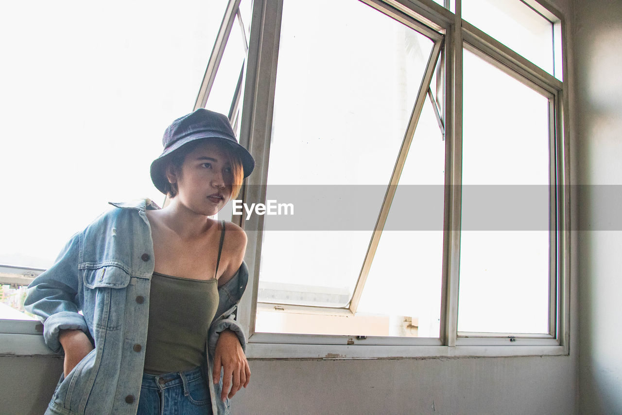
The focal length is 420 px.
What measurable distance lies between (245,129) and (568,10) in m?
3.01

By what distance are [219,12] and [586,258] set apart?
2.82m

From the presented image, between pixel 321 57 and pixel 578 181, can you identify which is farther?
pixel 578 181

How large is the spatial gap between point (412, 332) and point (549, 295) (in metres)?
1.00

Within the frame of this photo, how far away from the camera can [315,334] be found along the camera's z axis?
1.82 metres

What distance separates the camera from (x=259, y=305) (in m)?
2.58

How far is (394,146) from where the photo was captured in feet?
9.25

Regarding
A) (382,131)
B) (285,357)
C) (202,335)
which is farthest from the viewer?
(382,131)

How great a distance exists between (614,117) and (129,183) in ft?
10.1

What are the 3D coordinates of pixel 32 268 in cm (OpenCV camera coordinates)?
(-106, 23, 162)

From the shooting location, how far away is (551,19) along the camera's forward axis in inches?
129

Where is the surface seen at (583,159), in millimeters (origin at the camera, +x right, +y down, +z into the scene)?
(1958, -342, 3049)

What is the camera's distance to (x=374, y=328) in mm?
3033

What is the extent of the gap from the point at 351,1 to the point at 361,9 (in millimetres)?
93

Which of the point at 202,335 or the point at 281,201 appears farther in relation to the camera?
the point at 281,201

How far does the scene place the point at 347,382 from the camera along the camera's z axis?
6.08 ft

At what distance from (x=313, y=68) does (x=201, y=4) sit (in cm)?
75

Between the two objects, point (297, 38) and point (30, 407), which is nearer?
point (30, 407)

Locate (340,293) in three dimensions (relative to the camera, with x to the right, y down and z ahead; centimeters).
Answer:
(21, 59, 292)

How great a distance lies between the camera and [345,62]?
264cm

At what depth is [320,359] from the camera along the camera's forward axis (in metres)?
1.78

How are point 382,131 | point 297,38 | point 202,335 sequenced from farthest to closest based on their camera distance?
point 382,131 → point 297,38 → point 202,335

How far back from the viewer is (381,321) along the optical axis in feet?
9.97
